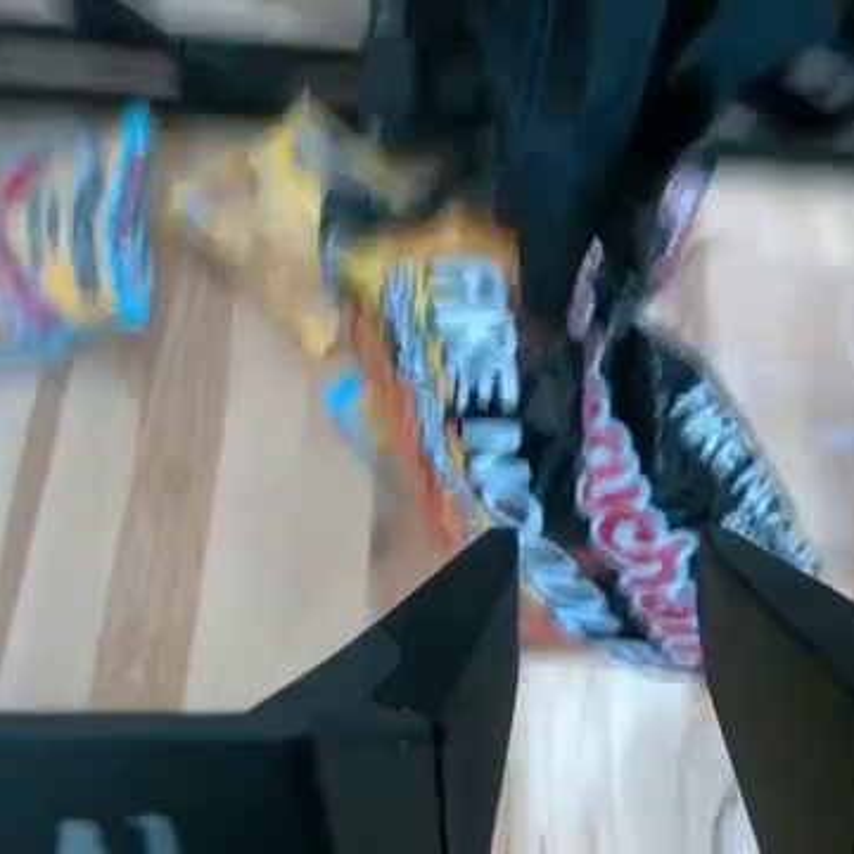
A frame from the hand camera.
In image coordinates where x increases rightward, what sign, positive or negative, does the horizontal displacement from the dark red-black noodle packet @ (660,508) to the blue-yellow packet @ (43,226) have?
negative
If the camera faces along -z, as in OpenGL, which would have the larger z coordinate, the yellow packet @ (271,176) or the dark red-black noodle packet @ (660,508)?
the dark red-black noodle packet
If the yellow packet @ (271,176) had to be moved to sit on the centre marker, should it go right or left?
right
Would the dark red-black noodle packet @ (660,508) need a longer hook than the yellow packet @ (271,176) to pull it in to the camera?
no
Compared with the spot now at the image centre, does the dark red-black noodle packet @ (660,508) slip out of the picture later or earlier when the camera turns left?
earlier
Knock the blue-yellow packet @ (43,226) into the yellow packet @ (271,176): which way does the yellow packet @ (271,176) go on camera, left or right?
right
